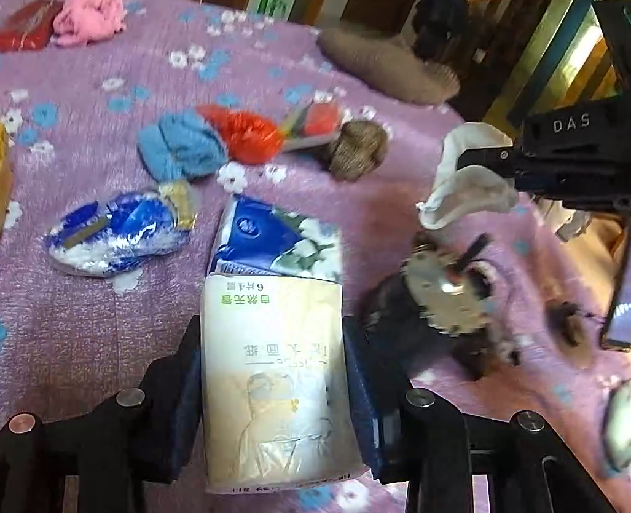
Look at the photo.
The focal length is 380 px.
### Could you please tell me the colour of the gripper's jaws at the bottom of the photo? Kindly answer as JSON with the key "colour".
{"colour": "black"}

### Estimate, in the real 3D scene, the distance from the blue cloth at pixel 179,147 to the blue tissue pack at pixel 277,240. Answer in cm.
8.5 cm

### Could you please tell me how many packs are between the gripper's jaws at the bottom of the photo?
There is one pack between the jaws.

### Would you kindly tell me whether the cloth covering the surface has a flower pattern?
Yes, the cloth has a flower pattern.

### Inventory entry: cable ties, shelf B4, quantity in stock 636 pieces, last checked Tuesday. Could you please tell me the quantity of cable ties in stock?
636 pieces

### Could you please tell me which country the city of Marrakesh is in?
Marrakesh is in Morocco.

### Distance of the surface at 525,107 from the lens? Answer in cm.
189.3 cm

